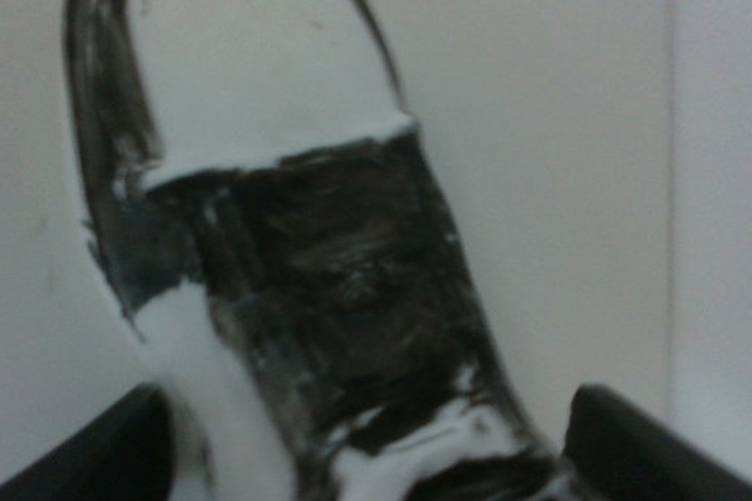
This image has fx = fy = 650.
- What movement along the gripper's own three axes takes its tips to the shoe at 324,289 in mm?
- Looks like 7 mm left, 41 mm up and 29 mm back.
